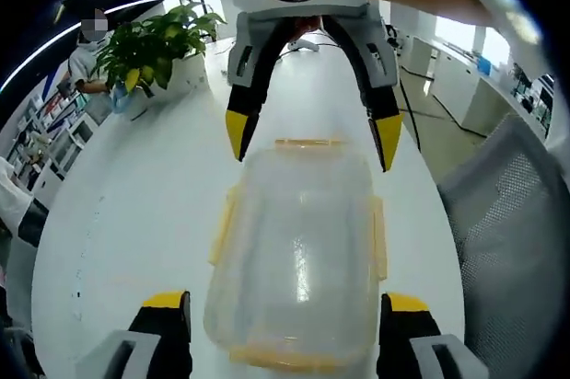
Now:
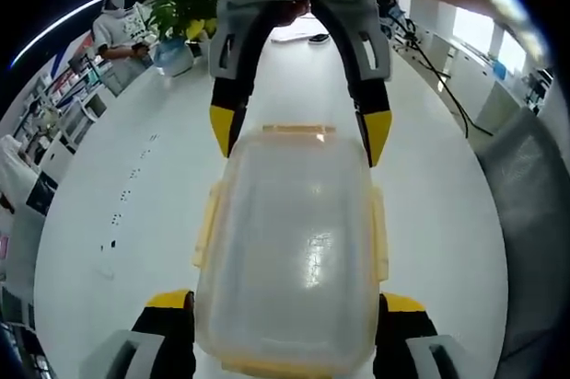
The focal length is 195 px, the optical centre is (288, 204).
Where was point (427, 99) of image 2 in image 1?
hidden
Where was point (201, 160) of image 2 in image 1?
[125, 229]
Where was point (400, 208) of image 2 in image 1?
[280, 293]
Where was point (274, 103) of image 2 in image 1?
[186, 162]
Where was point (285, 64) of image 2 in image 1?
[216, 104]
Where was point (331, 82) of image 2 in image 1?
hidden
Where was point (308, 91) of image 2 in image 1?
[221, 141]
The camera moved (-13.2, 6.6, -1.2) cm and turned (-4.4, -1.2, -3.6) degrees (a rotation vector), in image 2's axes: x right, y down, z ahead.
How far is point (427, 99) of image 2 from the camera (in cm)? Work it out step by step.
In image 1: hidden, so can't triangulate
Depth ≈ 29.5 cm
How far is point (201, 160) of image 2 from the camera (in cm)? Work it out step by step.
In image 1: (125, 229)
Lens distortion: too large to triangulate
Depth ≈ 24.4 cm
